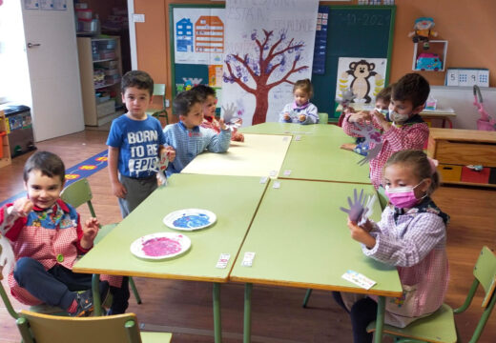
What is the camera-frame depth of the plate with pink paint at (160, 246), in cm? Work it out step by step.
Edge pixels: (129, 249), (191, 243)
Physical size across the line of sight ≈ 22.7 cm
Size in the image = √((191 - 129)² + (249 - 243)²) = 62 px
Focal length ≈ 450 px
Distance from the camera = focal length · physical size / size in the image = 450 · 22.7 / 62 = 164.8 cm
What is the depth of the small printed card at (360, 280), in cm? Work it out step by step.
Edge pixels: (344, 272), (372, 286)
Physical size across the line of sight ≈ 10.2 cm
Size in the image = √((372 - 344)² + (286 - 272)²) = 31 px
Distance from the camera = focal length · physical size / size in the image = 450 · 10.2 / 31 = 148.1 cm
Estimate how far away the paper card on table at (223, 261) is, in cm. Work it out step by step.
Edge pixels: (226, 253), (219, 268)
Physical size across the line of sight ≈ 5.7 cm
Size in the image = √((226 - 219)² + (268 - 253)²) = 17 px
Distance from the camera = focal length · physical size / size in the image = 450 · 5.7 / 17 = 150.9 cm
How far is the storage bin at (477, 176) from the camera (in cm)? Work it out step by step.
Edge pixels: (461, 174), (489, 175)
Physical size across the line of sight ≈ 28.2 cm
Size in the image = √((489 - 461)² + (175 - 174)²) = 28 px
Distance from the camera = focal length · physical size / size in the image = 450 · 28.2 / 28 = 453.2 cm
